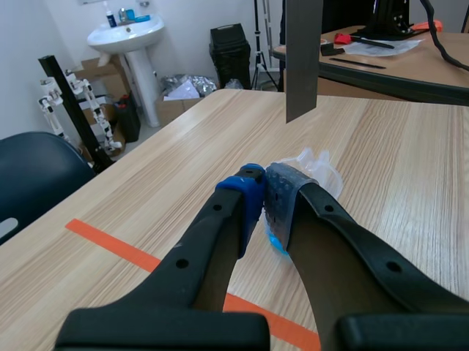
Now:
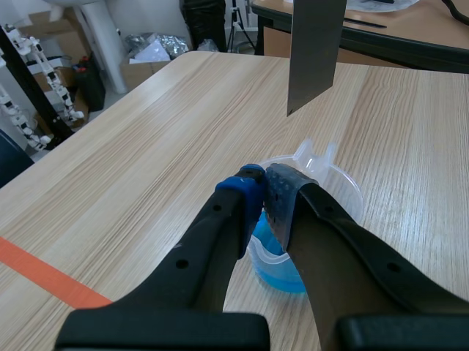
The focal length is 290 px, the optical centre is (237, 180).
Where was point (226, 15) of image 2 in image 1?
[251, 58]
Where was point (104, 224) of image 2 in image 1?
[157, 213]
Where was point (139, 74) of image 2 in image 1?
[171, 109]
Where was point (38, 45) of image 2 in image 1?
[89, 86]
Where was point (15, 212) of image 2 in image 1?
[90, 205]
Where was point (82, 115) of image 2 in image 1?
[120, 145]
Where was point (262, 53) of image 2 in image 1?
[282, 90]
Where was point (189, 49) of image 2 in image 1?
[217, 87]
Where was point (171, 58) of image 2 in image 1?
[200, 96]
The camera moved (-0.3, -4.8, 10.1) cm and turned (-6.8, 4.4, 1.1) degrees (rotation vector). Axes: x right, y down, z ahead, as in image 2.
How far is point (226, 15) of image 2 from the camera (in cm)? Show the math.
Match in image 1: (251, 58)
Lens distortion: small
With the camera's turn undone = (251, 58) rotated by (6.8, -4.4, -1.1) degrees = (226, 15)
Shift in x = 226 − 226 = 0 px, too small to triangulate
Depth by eye ≈ 219.8 cm
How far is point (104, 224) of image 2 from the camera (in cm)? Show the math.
Match in image 1: (157, 213)
Lens distortion: small
With the camera's turn undone = (157, 213) rotated by (6.8, -4.4, -1.1) degrees = (133, 181)
Shift in y = 181 − 224 = -43 px
Pixels from centre = 181 − 180 = 1 px
Depth = (focal length × move down − pixels from centre × move ahead) / shift = (290 × (-4.8) − 1 × 10.1) / (-43) = (-1392 − 10.1) / (-43) = -1402.1 / (-43) = 32.6 cm
